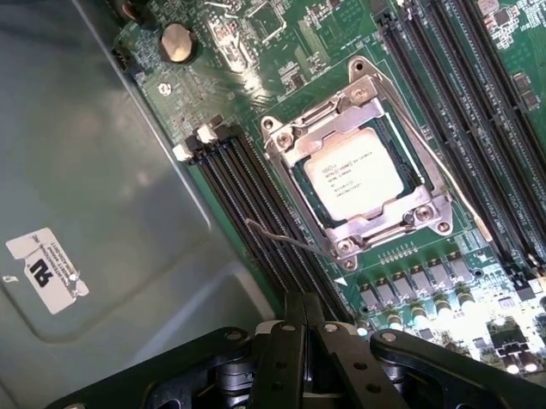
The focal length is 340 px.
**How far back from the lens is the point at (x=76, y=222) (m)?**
The point at (x=76, y=222) sits 0.141 m from the camera.

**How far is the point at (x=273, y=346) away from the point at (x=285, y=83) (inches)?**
Going straight from the point at (x=273, y=346) to the point at (x=285, y=83) covers 5.4 in.

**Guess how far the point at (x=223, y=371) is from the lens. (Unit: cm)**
The point at (x=223, y=371) lies at roughly 9.4 cm from the camera.

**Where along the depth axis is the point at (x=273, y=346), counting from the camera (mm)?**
From where the picture was taken, the point at (x=273, y=346) is about 93 mm away.

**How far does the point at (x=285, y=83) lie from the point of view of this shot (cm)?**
The camera is separated from the point at (x=285, y=83) by 18.3 cm.

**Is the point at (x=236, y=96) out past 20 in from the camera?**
No.

